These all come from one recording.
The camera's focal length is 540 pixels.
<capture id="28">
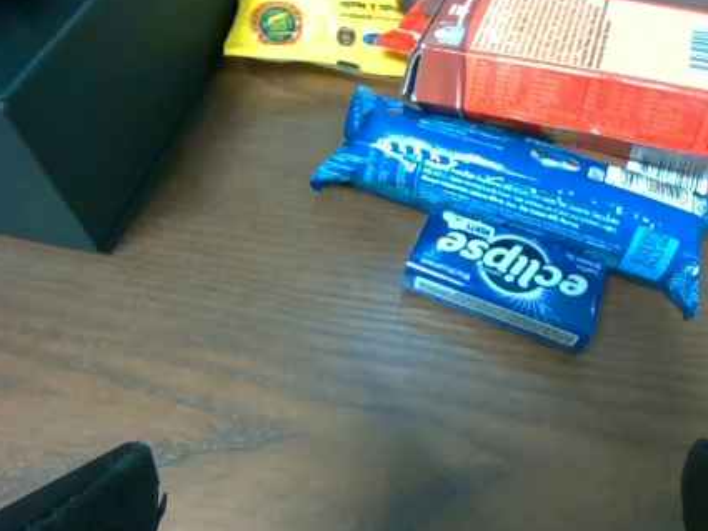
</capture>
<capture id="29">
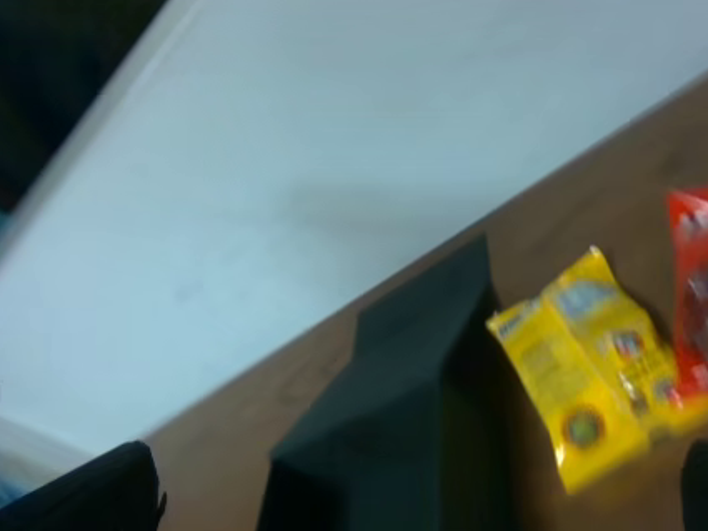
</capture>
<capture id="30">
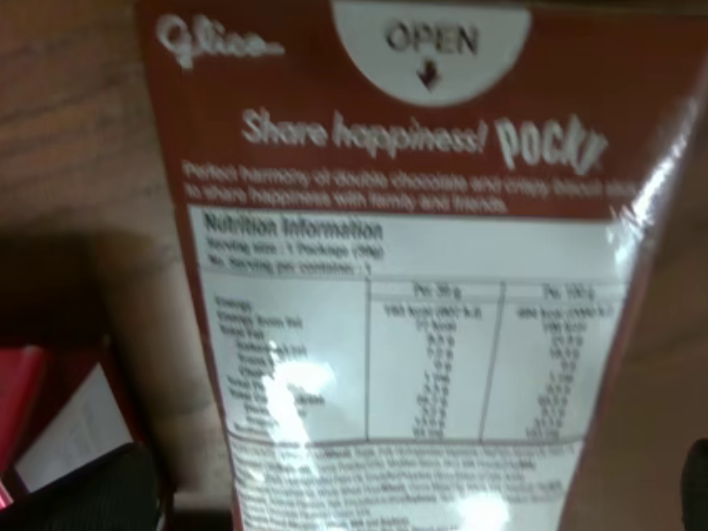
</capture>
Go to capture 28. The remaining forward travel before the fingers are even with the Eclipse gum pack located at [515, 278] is 122 mm.
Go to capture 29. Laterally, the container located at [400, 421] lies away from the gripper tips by 11 mm left.
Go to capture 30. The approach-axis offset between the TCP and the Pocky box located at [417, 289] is 5 mm.
